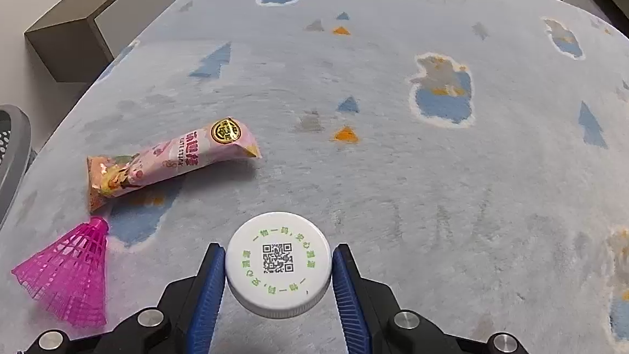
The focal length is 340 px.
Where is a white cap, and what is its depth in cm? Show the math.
Location: (277, 255)
Edges: (278, 212), (278, 318)
Size in the image = 318 − 212 = 106 px
True size ≈ 3.9 cm
Distance from the camera = focal length × true size ÷ size in the image = 340 × 3.9 ÷ 106 = 12.5 cm
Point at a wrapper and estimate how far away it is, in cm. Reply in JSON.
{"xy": [113, 176], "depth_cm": 21.2}
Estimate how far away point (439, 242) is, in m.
0.172
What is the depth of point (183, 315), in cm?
7.9
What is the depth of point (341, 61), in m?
0.272
